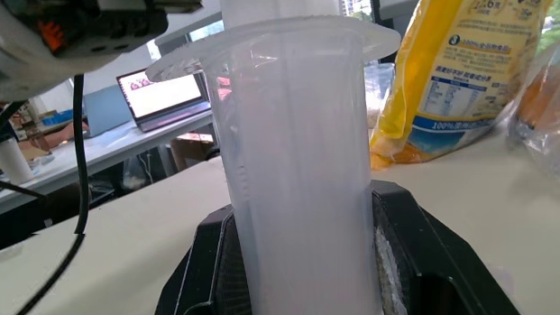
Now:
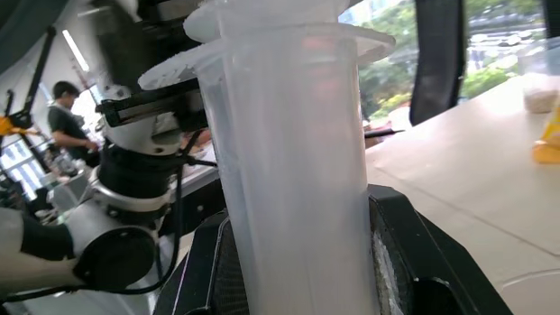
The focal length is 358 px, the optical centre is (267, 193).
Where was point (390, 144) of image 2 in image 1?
hidden
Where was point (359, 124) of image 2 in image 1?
moved
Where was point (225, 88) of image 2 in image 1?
moved
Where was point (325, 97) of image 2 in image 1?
moved
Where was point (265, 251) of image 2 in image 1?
moved
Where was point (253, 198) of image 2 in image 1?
moved
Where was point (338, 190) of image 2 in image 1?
moved
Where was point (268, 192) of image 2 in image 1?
moved
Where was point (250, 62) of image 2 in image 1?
moved
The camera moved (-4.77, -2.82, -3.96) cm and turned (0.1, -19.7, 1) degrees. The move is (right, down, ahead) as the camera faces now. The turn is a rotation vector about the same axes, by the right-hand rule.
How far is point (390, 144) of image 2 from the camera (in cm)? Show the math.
In image 1: hidden, so can't triangulate
Depth ≈ 70.0 cm
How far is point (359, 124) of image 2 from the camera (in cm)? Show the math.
In image 1: it moved, so can't triangulate
Depth ≈ 7.7 cm
